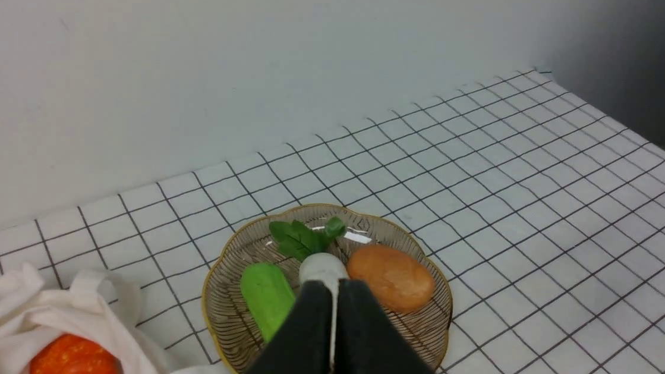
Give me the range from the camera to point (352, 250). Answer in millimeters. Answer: The camera is 613 millimeters from point (352, 250).
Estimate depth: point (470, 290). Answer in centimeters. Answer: Close to 60.7 centimeters.
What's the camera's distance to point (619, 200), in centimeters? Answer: That's 75.4 centimeters.
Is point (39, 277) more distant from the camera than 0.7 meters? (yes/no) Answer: no
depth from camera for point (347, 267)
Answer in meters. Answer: About 0.569 meters from the camera.
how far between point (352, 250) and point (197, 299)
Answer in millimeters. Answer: Approximately 178 millimeters.
